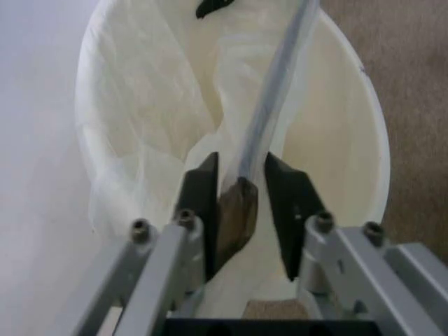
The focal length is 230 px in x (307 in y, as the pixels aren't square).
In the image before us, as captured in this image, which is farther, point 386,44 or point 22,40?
point 386,44

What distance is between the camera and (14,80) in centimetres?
31.9

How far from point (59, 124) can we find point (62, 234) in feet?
0.450

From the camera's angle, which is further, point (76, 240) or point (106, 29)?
point (76, 240)

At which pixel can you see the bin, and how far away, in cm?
(364, 140), 22.1 cm

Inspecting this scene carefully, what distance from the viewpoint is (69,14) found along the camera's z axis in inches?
14.63

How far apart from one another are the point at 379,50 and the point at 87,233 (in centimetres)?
73.4

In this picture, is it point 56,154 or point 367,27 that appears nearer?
point 56,154

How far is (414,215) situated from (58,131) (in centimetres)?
60.5

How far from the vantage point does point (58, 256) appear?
378mm

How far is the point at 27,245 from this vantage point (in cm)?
34.3

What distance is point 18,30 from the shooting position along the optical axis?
320mm

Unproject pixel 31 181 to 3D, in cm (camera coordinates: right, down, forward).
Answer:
(-28.8, 1.2, 34.1)

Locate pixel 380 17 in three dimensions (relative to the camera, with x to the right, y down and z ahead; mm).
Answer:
(434, -314, 620)

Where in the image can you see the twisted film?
[269,106]

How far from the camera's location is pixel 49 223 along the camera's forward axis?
14.33 inches

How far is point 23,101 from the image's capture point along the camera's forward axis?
0.329 metres

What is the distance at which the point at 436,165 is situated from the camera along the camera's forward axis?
16.09 inches

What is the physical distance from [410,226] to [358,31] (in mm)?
442
